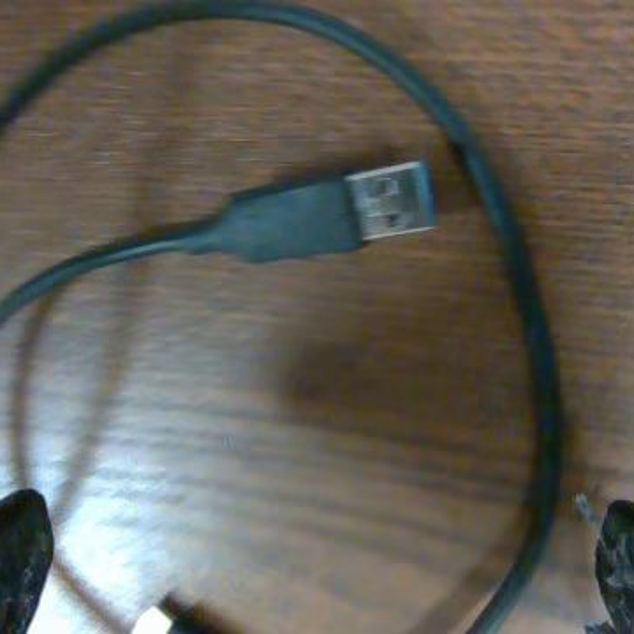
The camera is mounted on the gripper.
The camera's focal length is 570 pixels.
please estimate depth for the black USB plug located at (309, 219) Answer: 0.107 m
what length is the black USB plug located at (309, 219) Answer: 0.046 m
In this image, is the black USB plug located at (309, 219) narrower than 0.024 m? Answer: Yes
